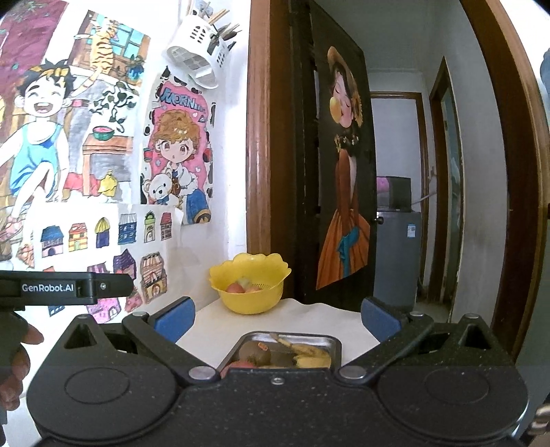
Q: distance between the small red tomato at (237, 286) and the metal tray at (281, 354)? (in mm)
About 256 millimetres
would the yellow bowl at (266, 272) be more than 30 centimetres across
Nope
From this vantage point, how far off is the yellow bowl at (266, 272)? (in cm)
About 73.9 centimetres
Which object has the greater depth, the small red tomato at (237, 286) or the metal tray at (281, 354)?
The small red tomato
